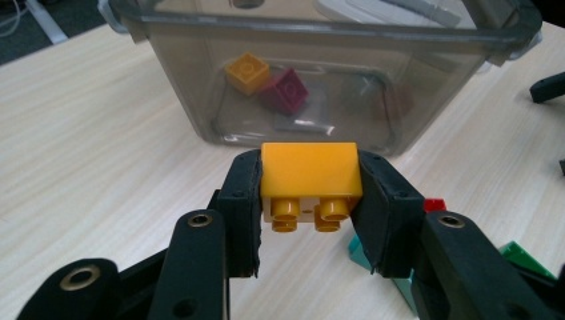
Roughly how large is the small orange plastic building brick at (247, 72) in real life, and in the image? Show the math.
True size ~ 2.2 cm
Edge pixels: (236, 62), (260, 85)
Size in the image = sqrt((260 - 236)**2 + (85 - 62)**2) = 33 px
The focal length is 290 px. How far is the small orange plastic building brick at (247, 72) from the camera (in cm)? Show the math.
Distance from the camera = focal length * true size / size in the image = 290 * 2.2 / 33 = 19.3 cm
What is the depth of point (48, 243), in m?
0.210
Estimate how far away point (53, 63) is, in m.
0.329
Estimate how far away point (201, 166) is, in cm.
25.0
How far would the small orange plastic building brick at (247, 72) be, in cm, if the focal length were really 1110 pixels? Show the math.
Distance from the camera = focal length * true size / size in the image = 1110 * 2.2 / 33 = 74.0 cm
